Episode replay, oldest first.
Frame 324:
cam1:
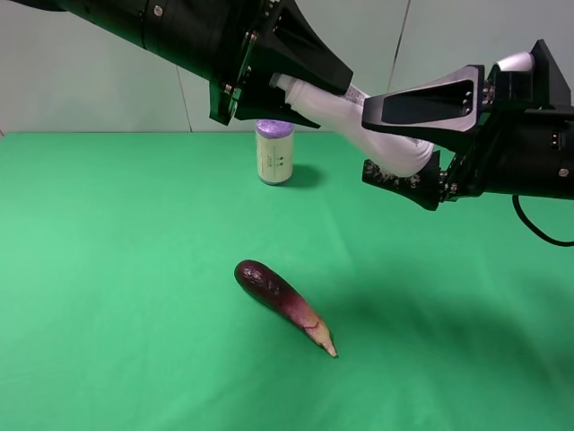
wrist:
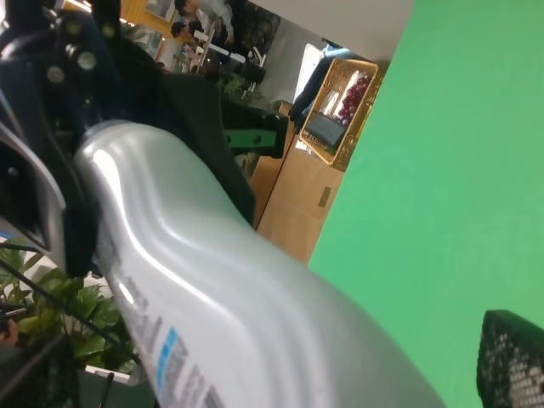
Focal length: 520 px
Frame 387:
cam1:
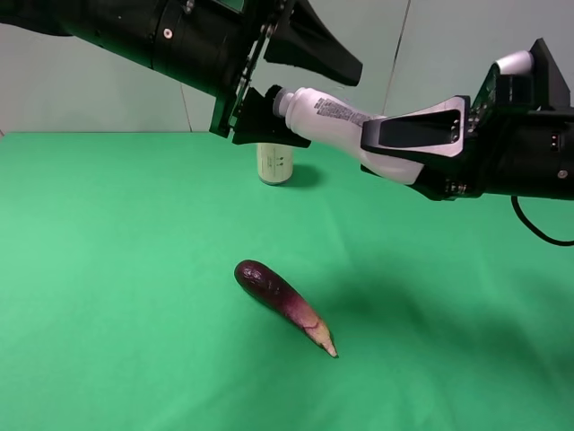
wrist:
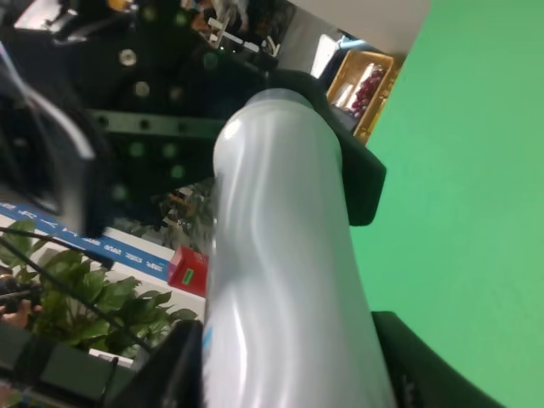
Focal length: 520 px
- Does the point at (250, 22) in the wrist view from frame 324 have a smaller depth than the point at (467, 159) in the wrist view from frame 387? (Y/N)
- N
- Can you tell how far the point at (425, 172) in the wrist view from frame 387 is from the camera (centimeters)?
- about 57.6cm
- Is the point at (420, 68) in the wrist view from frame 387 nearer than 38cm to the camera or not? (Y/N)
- N
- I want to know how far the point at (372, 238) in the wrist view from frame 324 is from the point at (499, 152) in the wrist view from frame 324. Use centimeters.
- about 18.5cm
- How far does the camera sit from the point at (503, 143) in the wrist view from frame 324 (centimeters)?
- about 47.1cm
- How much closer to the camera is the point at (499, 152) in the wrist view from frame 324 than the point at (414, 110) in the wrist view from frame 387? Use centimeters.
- 18.9cm
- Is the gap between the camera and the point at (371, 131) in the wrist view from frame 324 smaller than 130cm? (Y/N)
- Y
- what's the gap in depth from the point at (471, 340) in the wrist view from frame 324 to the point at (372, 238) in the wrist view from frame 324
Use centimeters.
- about 19.2cm
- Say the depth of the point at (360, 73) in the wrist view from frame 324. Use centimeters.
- about 129.5cm
